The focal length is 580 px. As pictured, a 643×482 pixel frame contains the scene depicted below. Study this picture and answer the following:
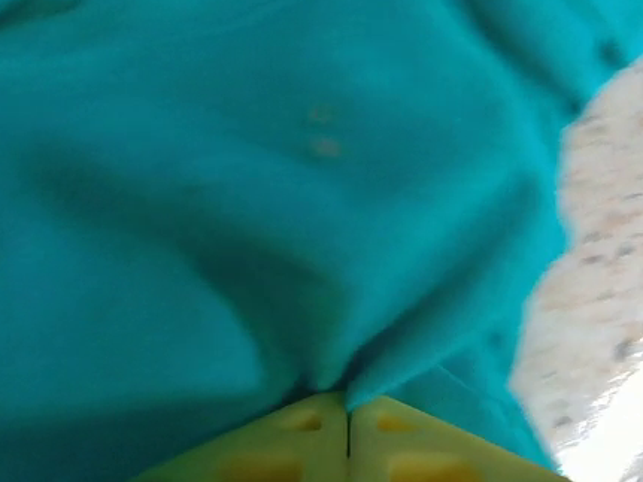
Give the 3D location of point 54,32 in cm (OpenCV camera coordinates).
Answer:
(-5.6, -4.4, 12.0)

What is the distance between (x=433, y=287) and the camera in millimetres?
104

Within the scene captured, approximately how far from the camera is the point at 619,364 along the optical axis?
0.455 ft

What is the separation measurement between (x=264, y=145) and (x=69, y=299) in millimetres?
45

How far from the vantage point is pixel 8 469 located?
0.103m

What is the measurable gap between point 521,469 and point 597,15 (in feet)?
0.351

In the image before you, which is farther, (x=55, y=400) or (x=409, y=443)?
(x=55, y=400)

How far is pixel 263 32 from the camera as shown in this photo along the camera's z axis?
0.116 metres

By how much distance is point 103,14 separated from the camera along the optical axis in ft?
0.397

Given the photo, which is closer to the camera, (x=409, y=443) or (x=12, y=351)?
(x=409, y=443)

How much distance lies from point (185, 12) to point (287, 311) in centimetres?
6.7

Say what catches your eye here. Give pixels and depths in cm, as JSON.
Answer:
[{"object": "t-shirt", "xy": [237, 124], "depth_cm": 11.1}]

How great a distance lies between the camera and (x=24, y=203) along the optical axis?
0.111 metres

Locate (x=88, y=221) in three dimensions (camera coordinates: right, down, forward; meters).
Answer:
(-0.043, -0.004, 0.109)

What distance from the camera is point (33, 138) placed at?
0.366ft

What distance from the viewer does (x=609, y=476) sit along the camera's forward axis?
5.34 inches

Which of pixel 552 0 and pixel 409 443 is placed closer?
pixel 409 443

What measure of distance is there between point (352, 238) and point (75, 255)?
0.169 feet
